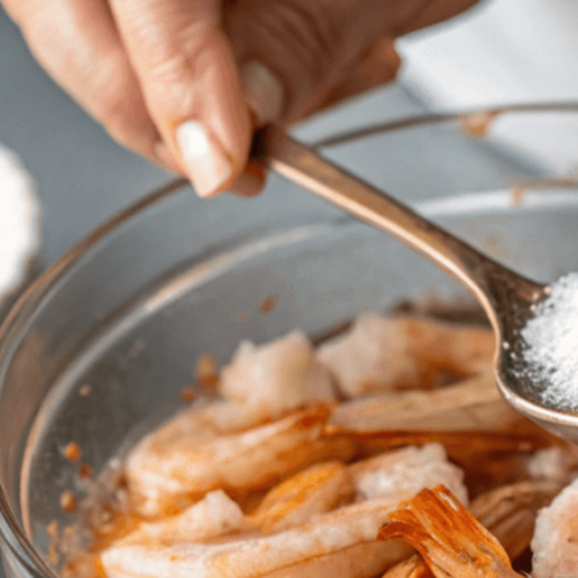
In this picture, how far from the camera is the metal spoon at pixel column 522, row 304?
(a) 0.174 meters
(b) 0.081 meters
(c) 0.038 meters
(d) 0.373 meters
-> d
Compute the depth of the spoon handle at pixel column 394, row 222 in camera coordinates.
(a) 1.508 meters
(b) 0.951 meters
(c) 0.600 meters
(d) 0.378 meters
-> d
